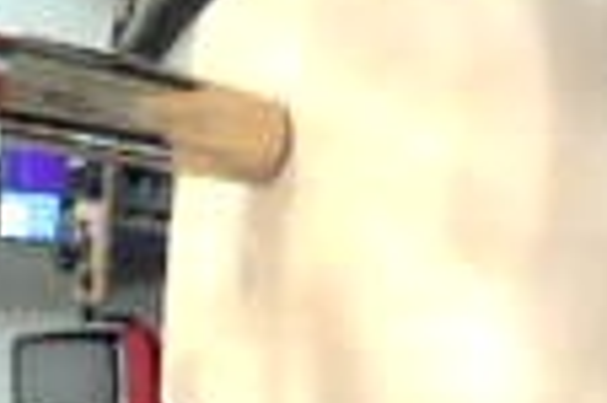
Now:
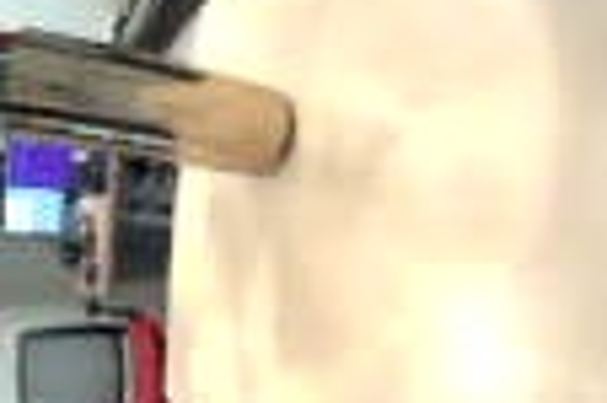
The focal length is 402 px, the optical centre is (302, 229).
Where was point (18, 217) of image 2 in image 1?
[14, 222]
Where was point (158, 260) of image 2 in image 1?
[154, 267]
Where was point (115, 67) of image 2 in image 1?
[114, 75]
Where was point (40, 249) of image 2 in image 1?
[37, 255]
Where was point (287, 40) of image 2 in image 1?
[285, 49]
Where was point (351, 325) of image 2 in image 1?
[348, 334]
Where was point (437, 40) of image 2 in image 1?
[434, 50]
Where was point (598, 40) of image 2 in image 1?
[595, 51]
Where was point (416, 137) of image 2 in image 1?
[413, 147]
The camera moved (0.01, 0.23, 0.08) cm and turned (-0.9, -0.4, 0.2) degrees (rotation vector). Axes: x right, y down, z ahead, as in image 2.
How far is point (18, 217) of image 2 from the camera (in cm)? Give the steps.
Match in image 1: (14, 222)
Lens distortion: too large to triangulate
Depth ~ 176.8 cm
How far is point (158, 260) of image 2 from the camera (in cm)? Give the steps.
Match in image 1: (154, 267)
Lens distortion: small
With the camera's turn undone = (154, 267) rotated by (0.9, 0.4, -0.2) degrees = (158, 261)
Disparity in y = 261 - 260 = 1 px, too small to triangulate
Depth ~ 244.7 cm
